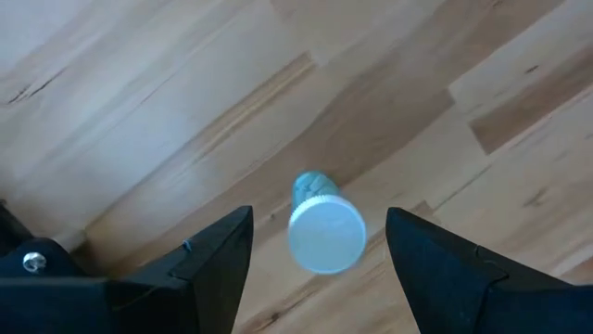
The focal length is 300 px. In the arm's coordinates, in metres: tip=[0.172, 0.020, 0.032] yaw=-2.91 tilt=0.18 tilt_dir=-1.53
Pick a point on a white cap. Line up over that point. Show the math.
White cap: pixel (323, 231)
Spot straight below the gripper: (326, 222)
Offset right in the picture ≈ -0.002 m
Offset up in the picture ≈ 0.001 m
Picture right, in the arm's axes = (cos(yaw), sin(yaw)) = (cos(-2.91), sin(-2.91)) = (-0.973, -0.230)
Picture up, in the arm's axes = (-sin(yaw), cos(yaw)) = (0.230, -0.973)
Move = offset right · picture right + offset up · picture up = -0.002 · (-0.973, -0.230) + 0.001 · (0.230, -0.973) = (0.002, -0.001) m
Target = tip + move = (0.172, 0.020) + (0.002, -0.001) = (0.174, 0.019) m
Length of the move = √(0.002² + (-0.001)²) = 0.002 m
Lined up already (within 0.02 m)? 0.002 < 0.02, so yes
